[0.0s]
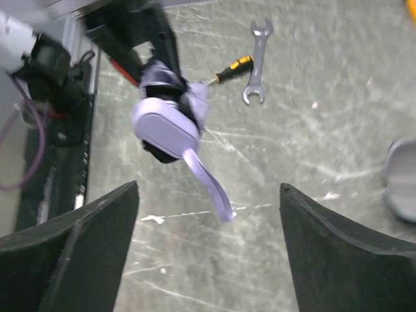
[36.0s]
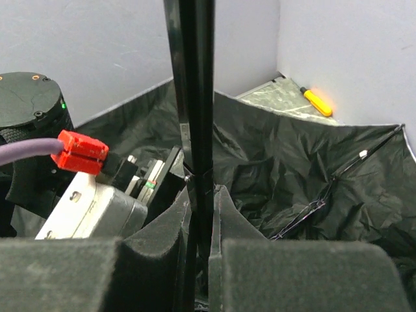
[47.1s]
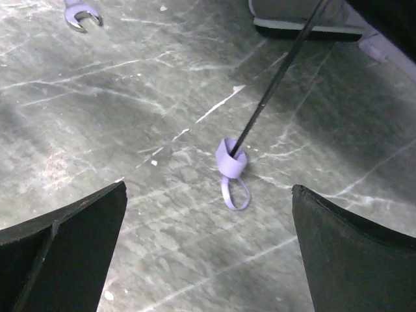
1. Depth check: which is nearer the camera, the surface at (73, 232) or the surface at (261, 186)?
The surface at (73, 232) is closer to the camera.
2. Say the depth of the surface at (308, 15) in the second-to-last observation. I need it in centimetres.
54.4 cm, roughly.
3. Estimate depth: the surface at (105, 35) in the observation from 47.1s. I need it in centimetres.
Maybe 39.4 cm.
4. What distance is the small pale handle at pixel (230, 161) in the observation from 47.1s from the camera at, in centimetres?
About 31.0 cm.
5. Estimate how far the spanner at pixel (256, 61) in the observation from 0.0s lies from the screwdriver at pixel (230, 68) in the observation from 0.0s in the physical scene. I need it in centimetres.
About 6.2 cm, straight-line.
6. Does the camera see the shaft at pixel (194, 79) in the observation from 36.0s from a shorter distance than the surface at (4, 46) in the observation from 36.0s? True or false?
True.
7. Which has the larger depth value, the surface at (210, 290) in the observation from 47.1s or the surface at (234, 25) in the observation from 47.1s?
The more distant is the surface at (234, 25) in the observation from 47.1s.
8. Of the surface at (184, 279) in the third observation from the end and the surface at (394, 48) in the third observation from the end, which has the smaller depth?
It's the surface at (184, 279) in the third observation from the end.
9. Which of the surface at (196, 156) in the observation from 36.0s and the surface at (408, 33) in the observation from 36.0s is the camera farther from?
The surface at (408, 33) in the observation from 36.0s is farther.
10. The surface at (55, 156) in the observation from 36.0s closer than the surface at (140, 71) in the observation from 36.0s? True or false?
True.
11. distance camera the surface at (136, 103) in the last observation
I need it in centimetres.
Approximately 36.0 cm.
